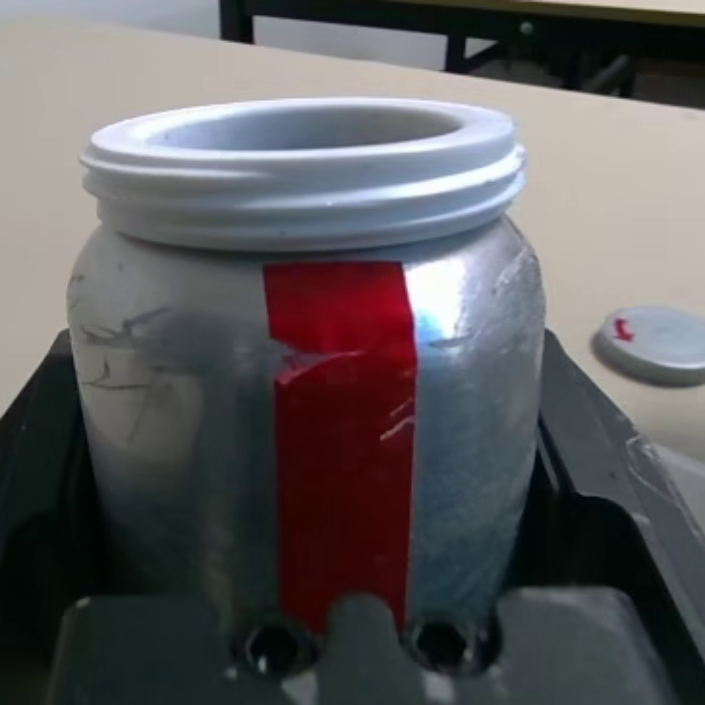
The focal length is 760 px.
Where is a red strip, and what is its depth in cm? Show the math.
Pixel: (342, 315)
Opposite edges: (276, 448), (411, 442)
Size in the image = √((411 - 276)² + (448 - 442)²) = 135 px
True size ≈ 1.3 cm
Distance from the camera = focal length × true size / size in the image = 760 × 1.3 / 135 = 7.3 cm
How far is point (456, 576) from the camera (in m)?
0.080
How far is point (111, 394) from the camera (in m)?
0.079
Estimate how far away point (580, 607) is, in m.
0.062
